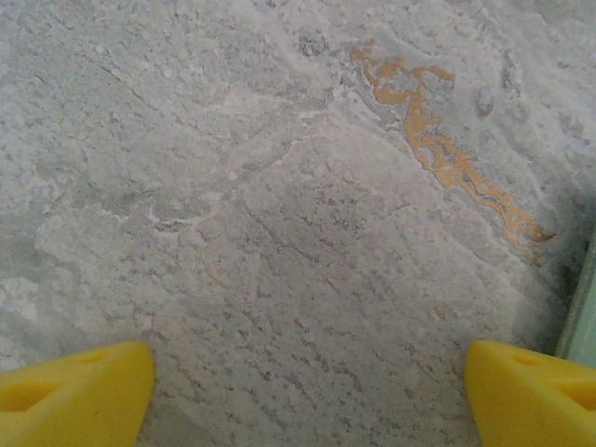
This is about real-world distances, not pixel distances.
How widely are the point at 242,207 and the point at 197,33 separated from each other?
0.155 feet

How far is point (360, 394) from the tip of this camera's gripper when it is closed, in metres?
0.02

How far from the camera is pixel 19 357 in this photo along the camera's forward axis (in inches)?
3.71

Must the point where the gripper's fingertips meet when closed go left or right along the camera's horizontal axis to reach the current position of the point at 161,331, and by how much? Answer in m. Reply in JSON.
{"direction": "left", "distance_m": 0.038}

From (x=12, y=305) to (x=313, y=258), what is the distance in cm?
8.0

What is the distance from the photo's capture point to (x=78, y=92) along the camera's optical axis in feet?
0.31

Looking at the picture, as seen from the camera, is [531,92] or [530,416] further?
[531,92]

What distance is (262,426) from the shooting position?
3.71 inches

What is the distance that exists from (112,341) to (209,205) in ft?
0.14

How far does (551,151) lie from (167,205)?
0.10m

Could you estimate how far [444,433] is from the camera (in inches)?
3.71

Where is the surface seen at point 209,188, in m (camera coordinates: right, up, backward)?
(-0.024, 0.009, -0.095)

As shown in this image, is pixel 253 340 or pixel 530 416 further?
pixel 253 340

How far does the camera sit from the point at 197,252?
0.10 metres

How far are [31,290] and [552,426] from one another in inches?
4.70

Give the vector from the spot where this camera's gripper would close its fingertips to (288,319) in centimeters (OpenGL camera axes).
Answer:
(-0.5, 1.0, -0.2)

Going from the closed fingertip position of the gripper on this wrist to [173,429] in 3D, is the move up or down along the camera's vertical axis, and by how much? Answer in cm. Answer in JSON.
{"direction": "down", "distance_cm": 1.9}

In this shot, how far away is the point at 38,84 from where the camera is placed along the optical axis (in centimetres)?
9.5

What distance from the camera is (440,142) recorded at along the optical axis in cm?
9.5

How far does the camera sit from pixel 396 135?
9.5 centimetres

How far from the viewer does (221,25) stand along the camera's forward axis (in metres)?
0.10

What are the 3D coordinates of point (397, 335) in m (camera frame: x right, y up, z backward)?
(0.025, -0.029, -0.095)

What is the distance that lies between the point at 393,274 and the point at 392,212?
0.02 meters

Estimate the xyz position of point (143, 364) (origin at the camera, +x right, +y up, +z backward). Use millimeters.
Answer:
(-39, -35, -89)

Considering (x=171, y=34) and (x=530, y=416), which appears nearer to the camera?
(x=530, y=416)
